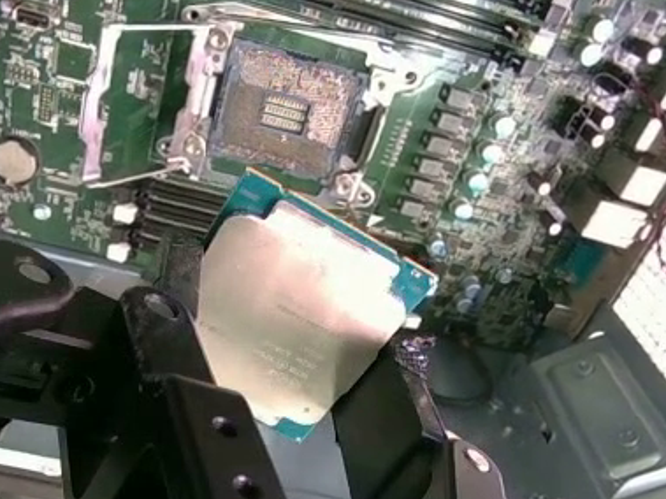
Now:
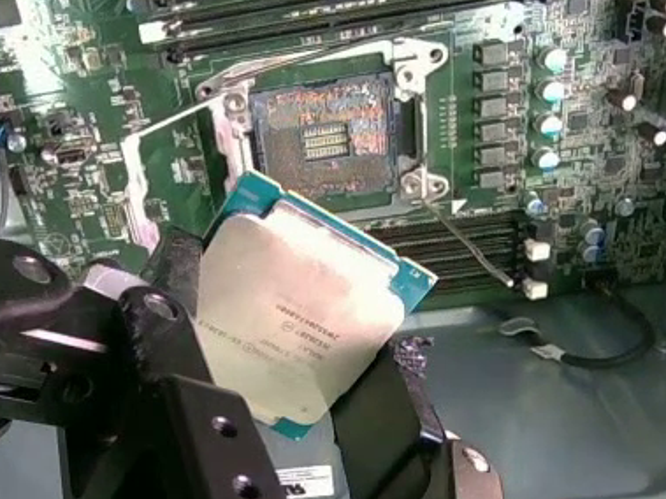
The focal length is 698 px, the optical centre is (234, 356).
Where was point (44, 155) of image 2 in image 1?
[3, 5]
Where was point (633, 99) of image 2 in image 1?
[548, 187]
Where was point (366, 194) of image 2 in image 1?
[301, 177]
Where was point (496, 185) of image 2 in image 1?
[413, 215]
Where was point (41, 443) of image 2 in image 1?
out of view
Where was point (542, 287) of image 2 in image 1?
[416, 319]
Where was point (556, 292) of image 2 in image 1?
[422, 328]
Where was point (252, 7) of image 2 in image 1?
out of view
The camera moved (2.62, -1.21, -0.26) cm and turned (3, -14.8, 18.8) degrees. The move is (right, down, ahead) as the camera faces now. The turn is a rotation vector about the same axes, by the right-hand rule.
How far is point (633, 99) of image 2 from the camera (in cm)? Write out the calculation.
Same point in image 1: (548, 187)
Lens distortion: small
With the camera's turn undone = (548, 187) rotated by (-3, 14.8, -18.8) degrees = (706, 65)
Disparity in x = 706 - 633 = 73 px
Pixels from centre = 706 - 234 = 472 px
Depth = (focal length × move right - pixels from centre × move ahead) / disparity = (698 × 2.62 - 472 × (-0.26)) / 73 = (1828.76 - (-122.72)) / 73 = 1951.48 / 73 = 26.7 cm
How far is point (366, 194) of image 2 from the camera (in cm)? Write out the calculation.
Same point in image 1: (301, 177)
Lens distortion: small
With the camera's turn undone = (301, 177) rotated by (-3, 14.8, -18.8) degrees = (427, 165)
Disparity in x = 427 - 366 = 61 px
Pixels from centre = 427 - 234 = 193 px
Depth = (focal length × move right - pixels from centre × move ahead) / disparity = (698 × 2.62 - 193 × (-0.26)) / 61 = (1828.76 - (-50.18)) / 61 = 1878.94 / 61 = 30.8 cm
